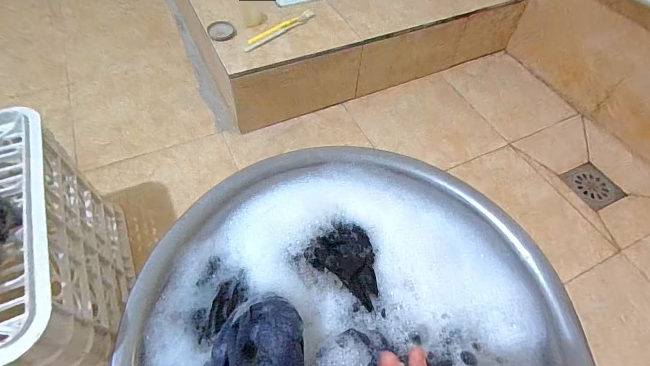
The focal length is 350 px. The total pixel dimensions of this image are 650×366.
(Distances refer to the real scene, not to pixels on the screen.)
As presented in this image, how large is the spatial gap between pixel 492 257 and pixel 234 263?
1.234 ft

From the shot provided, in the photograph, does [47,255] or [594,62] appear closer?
[47,255]

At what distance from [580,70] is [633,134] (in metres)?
0.201

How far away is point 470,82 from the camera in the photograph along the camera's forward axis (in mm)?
979

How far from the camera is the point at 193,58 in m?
0.982

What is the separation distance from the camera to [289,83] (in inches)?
29.94

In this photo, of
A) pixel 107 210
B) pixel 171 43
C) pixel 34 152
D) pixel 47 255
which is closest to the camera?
pixel 47 255

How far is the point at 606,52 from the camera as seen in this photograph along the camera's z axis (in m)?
0.840

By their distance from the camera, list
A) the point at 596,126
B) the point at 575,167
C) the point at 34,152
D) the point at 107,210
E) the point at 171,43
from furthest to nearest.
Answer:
the point at 171,43, the point at 596,126, the point at 575,167, the point at 107,210, the point at 34,152

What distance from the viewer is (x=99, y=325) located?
43.0cm

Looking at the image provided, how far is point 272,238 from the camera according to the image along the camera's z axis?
51.3cm

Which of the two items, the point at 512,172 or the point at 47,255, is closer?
the point at 47,255

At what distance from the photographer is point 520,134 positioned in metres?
0.856

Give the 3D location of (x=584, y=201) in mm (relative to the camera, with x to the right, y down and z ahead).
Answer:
(553, 40, 760)

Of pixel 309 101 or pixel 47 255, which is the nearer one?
pixel 47 255

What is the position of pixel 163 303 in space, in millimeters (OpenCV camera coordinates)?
(-203, 152, 446)

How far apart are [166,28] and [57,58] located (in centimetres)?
29.7

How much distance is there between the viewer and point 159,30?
105.5 cm

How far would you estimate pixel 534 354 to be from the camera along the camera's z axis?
452 millimetres

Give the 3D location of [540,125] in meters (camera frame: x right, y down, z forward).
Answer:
(0.534, -0.142, 0.881)

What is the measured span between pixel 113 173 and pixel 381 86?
0.655 m

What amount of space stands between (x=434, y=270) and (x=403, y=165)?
0.174 meters

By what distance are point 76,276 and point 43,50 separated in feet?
2.741
